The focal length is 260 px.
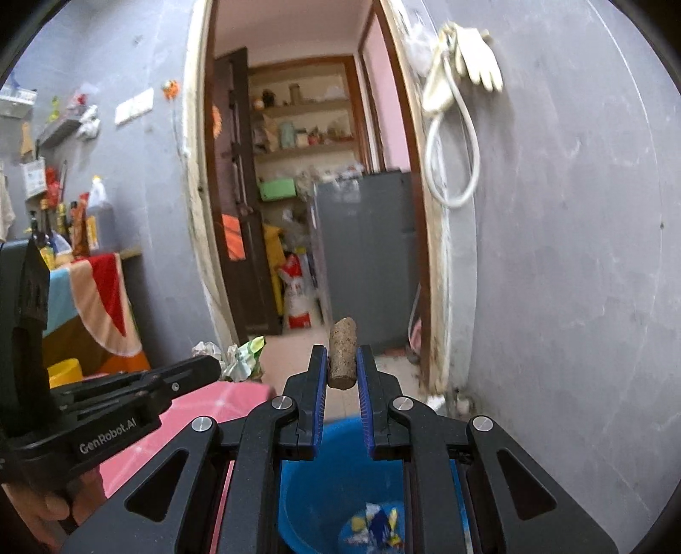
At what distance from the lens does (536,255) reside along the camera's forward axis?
0.45 m

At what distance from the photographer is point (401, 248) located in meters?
1.08

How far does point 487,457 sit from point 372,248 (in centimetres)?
103.1

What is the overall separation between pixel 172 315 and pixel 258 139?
146.7 cm

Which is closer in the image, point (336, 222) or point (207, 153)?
point (207, 153)

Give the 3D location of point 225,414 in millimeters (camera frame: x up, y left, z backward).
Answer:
(-164, 142, -278)

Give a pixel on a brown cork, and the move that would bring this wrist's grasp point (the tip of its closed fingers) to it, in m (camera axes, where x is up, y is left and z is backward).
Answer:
(342, 359), offset (0.003, -0.001, 0.015)

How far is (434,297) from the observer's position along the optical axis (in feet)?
2.56

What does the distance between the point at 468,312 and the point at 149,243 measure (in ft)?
3.31

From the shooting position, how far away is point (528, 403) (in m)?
0.48

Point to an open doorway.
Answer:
(306, 213)

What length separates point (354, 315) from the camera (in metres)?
1.12

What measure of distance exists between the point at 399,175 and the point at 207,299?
34.08 inches

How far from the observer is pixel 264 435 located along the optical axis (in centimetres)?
6.2

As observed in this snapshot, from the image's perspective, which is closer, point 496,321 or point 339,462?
point 339,462

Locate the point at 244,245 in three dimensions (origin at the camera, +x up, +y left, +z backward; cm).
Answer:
(22.0, 53.2, -141.7)

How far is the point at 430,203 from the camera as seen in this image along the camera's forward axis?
0.70 metres

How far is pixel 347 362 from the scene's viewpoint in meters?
0.11

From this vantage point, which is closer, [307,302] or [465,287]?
[465,287]
